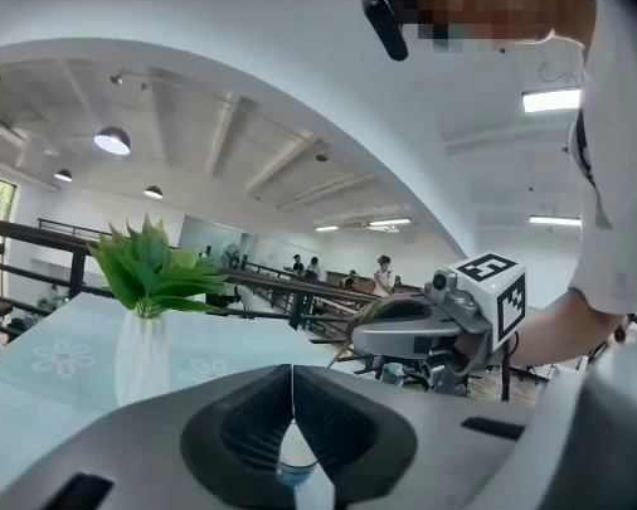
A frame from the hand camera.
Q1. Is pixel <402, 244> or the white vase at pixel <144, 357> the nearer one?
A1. white vase at pixel <144, 357>

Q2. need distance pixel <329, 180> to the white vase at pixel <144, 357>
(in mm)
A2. 4541

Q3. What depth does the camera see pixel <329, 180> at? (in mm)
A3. 4277

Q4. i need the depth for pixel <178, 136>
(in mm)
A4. 3080

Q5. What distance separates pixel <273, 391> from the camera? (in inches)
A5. 3.1

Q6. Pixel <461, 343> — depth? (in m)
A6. 0.158

